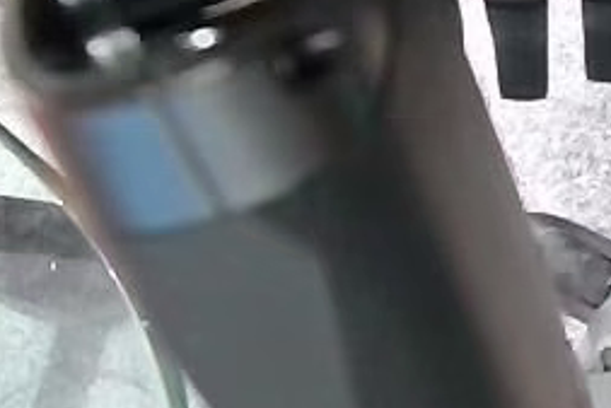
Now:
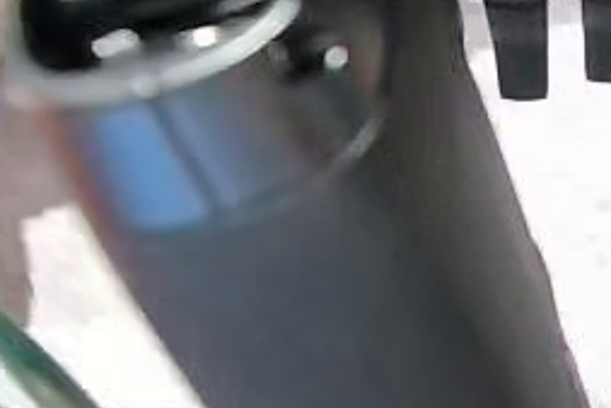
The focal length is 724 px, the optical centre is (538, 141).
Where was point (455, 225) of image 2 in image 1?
on the gripper
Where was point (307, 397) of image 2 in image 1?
on the gripper
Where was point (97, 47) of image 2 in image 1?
on the gripper
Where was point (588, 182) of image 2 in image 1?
hidden
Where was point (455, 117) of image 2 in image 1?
on the gripper
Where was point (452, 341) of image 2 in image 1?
on the gripper
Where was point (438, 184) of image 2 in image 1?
on the gripper
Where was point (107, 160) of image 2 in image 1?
on the gripper
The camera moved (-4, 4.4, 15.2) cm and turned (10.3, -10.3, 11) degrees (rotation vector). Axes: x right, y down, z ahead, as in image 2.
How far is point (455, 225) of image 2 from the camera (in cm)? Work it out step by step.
Match in image 1: it moves with the camera, so can't triangulate
Estimated depth ≈ 6.3 cm
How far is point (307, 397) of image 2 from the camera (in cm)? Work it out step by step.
Match in image 1: it moves with the camera, so can't triangulate
Estimated depth ≈ 6.3 cm
